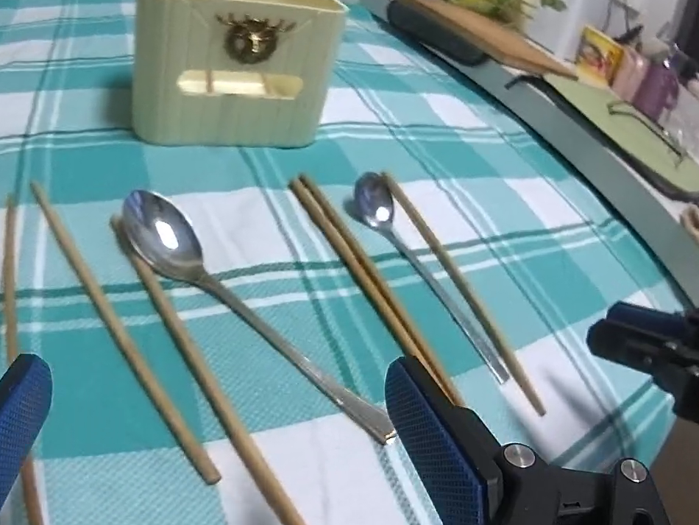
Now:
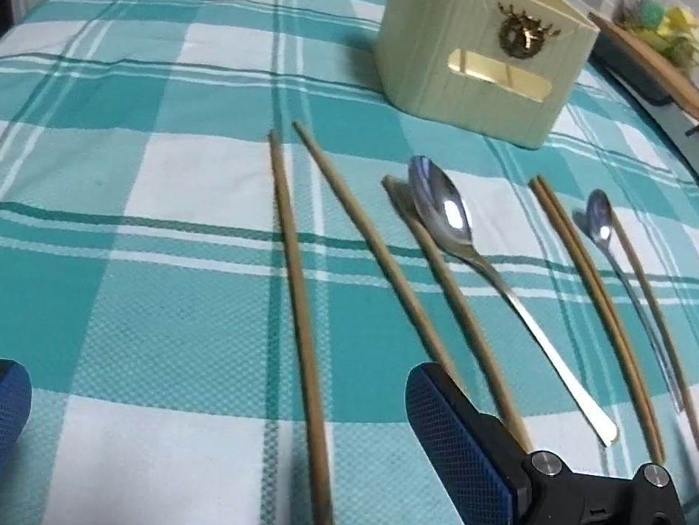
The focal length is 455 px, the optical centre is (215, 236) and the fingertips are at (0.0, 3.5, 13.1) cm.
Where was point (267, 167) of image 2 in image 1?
[1, 232]
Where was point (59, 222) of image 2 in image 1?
out of view
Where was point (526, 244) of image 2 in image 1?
[270, 251]
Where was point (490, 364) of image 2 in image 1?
[210, 385]
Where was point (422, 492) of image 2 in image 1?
[138, 518]
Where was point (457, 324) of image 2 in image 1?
[176, 350]
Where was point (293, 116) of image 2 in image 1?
[33, 176]
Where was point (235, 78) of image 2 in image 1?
out of view
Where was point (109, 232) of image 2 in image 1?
out of view
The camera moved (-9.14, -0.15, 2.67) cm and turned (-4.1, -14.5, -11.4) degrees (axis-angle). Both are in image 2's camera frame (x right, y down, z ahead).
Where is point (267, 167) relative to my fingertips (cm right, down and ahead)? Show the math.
Same point in image 1: (1, 232)
Lens distortion: too large to triangulate
Depth ~ 26.6 cm
Right of the camera = (x - centre x) * depth / focal length = (267 - 215) * 26.6 / 455 = 3.0 cm
Down from the camera = (y - centre y) * depth / focal length = (167 - 236) * 26.6 / 455 = -4.0 cm
Offset = (right, down, depth) - fingertips = (3.0, -4.0, 26.6) - (0.0, 3.5, 13.1) = (3.0, -7.5, 13.5) cm
Would the fingertips close on that exact spot? no
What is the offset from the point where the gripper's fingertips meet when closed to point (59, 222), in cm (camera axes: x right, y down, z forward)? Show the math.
Same point in image 1: out of view, so can't triangulate
Depth ~ 22.6 cm
Right of the camera ~ -8.1 cm
Down from the camera ~ -0.7 cm
Offset = (right, down, depth) - fingertips = (-8.1, -0.7, 22.6) - (0.0, 3.5, 13.1) = (-8.1, -4.2, 9.5) cm
Would the fingertips close on that exact spot? no
